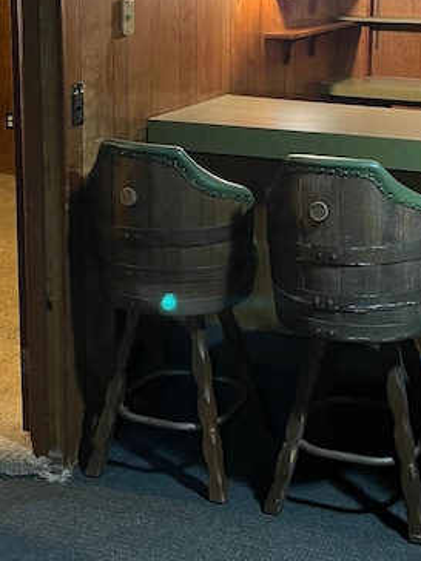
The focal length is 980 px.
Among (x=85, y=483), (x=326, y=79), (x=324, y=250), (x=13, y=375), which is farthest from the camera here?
(x=326, y=79)

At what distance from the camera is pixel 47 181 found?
2914mm

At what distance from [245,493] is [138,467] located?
0.36 m

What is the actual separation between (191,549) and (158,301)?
25.7 inches

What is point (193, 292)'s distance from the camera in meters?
2.78

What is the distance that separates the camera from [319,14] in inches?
210

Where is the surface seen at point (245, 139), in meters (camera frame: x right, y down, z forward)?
(0.11, -0.46, 3.15)

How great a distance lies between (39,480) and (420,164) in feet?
4.85

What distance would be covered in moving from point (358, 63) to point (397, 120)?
2907 millimetres

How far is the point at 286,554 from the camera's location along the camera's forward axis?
106 inches

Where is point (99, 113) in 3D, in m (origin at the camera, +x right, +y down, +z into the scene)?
(-0.34, -0.52, 3.00)

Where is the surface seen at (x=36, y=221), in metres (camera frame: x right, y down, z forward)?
(-0.52, -0.18, 2.96)

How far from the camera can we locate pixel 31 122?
2.87 meters

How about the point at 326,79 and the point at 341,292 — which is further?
the point at 326,79

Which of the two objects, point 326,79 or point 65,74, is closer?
point 65,74

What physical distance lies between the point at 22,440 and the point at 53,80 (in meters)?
1.16

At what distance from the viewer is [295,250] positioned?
2.58 m

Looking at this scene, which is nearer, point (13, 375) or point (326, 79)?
point (13, 375)

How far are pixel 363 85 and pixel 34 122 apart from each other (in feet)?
10.3

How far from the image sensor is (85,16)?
9.32 ft

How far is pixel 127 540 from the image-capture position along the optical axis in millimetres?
2768

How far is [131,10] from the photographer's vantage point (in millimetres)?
3058

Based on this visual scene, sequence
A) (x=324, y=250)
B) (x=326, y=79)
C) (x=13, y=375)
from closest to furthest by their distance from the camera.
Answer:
1. (x=324, y=250)
2. (x=13, y=375)
3. (x=326, y=79)
